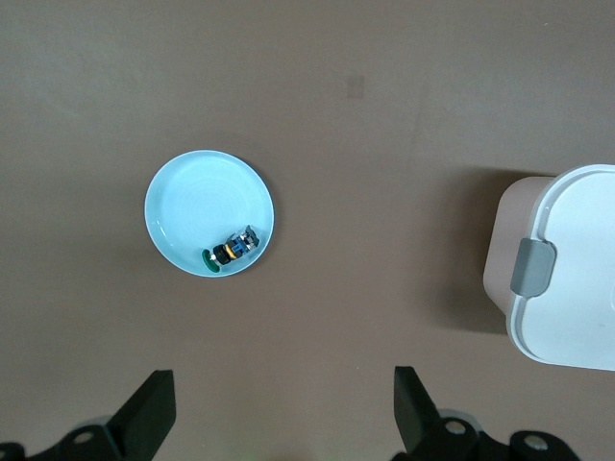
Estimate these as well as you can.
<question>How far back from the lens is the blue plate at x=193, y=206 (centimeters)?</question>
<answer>54.3 centimeters</answer>
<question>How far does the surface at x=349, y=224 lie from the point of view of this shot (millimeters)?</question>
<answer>552 millimeters</answer>
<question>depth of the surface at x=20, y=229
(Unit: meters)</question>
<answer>0.554 meters</answer>
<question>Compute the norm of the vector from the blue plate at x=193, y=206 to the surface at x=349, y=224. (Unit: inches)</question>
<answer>9.0 inches</answer>
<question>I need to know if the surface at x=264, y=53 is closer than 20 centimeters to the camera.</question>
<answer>no</answer>
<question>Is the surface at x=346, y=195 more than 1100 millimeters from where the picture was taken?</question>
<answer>no</answer>
